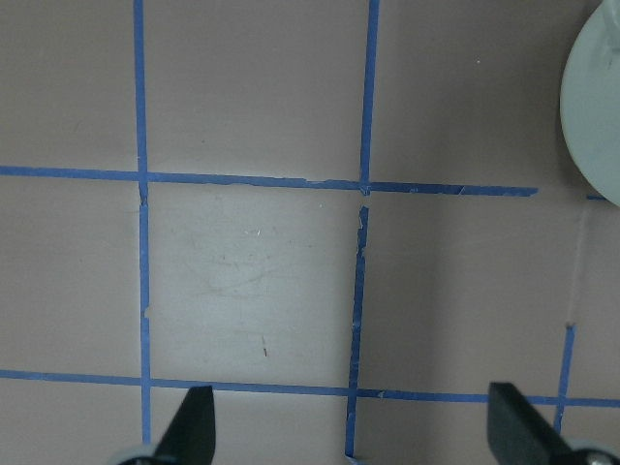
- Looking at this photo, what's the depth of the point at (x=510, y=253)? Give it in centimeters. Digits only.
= 48.9
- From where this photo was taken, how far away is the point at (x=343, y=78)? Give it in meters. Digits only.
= 0.463
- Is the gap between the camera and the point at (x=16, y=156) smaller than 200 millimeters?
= no
